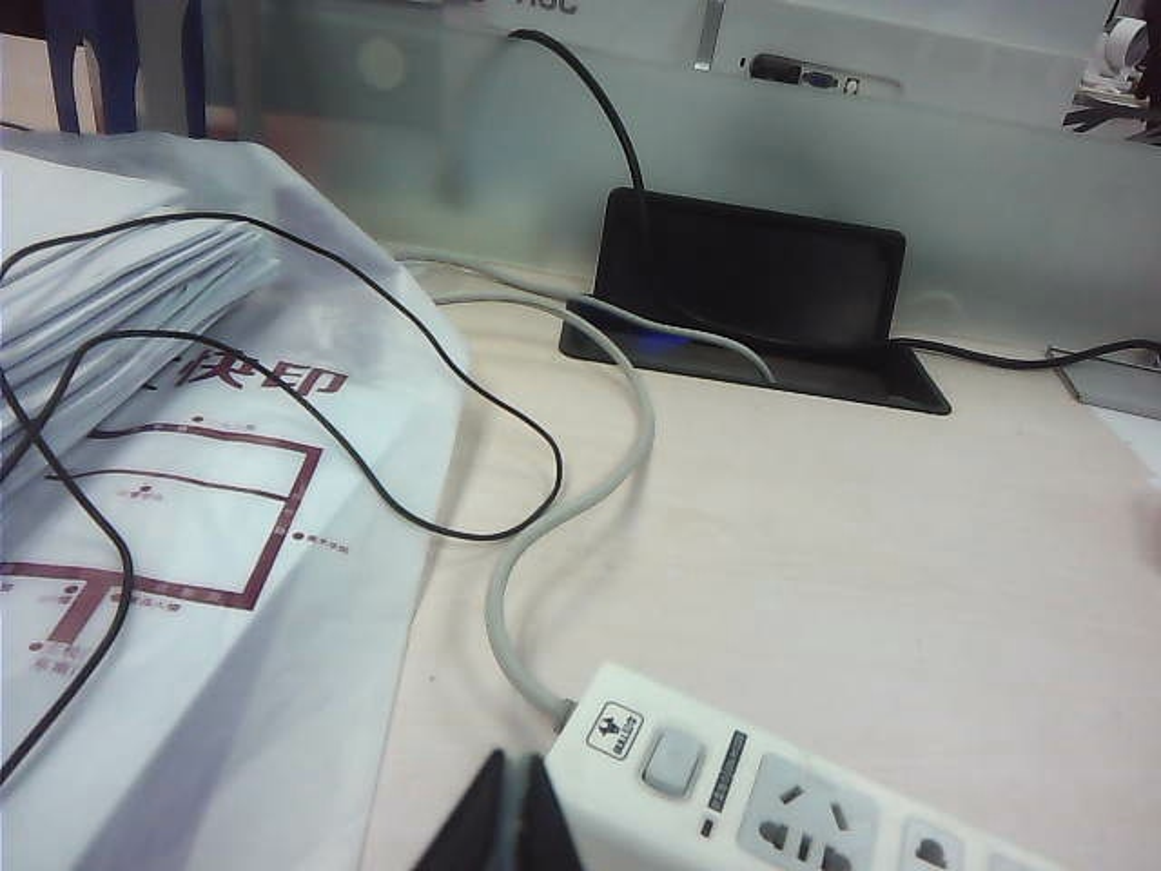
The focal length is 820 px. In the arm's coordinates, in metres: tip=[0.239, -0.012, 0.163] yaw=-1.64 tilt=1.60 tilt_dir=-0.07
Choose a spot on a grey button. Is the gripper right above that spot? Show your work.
Grey button: pixel (672, 764)
Going straight down, the gripper lands: below the picture
Gap right in the picture: about 0.042 m
Gap up in the picture: about 0.099 m
Picture right, in the arm's axes = (cos(yaw), sin(yaw)) = (cos(-1.64), sin(-1.64)) = (-0.069, -0.998)
Picture up, in the arm's axes = (-sin(yaw), cos(yaw)) = (0.998, -0.069)
Move = gap right * picture right + gap up * picture up = 0.042 * (-0.069, -0.998) + 0.099 * (0.998, -0.069) = (0.096, -0.049) m
Target = tip + move = (0.239, -0.012) + (0.096, -0.049) = (0.335, -0.061) m
Distance to move = sqrt(0.096^2 + (-0.049)^2) = 0.108 m
Lined up (within 0.02 m)? 0.108 >= 0.02, so no
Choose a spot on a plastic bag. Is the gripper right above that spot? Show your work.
Plastic bag: pixel (238, 547)
Going straight down, the gripper lands: below the picture
Gap right in the picture: about -0.110 m
Gap up in the picture: about 0.179 m
Picture right, in the arm's axes = (cos(yaw), sin(yaw)) = (cos(-1.64), sin(-1.64)) = (-0.069, -0.998)
Picture up, in the arm's axes = (-sin(yaw), cos(yaw)) = (0.998, -0.069)
Move = gap right * picture right + gap up * picture up = -0.110 * (-0.069, -0.998) + 0.179 * (0.998, -0.069) = (0.186, 0.097) m
Target = tip + move = (0.239, -0.012) + (0.186, 0.097) = (0.425, 0.085) m
Distance to move = sqrt(0.186^2 + 0.097^2) = 0.210 m
Lined up (within 0.02 m)? 0.210 >= 0.02, so no
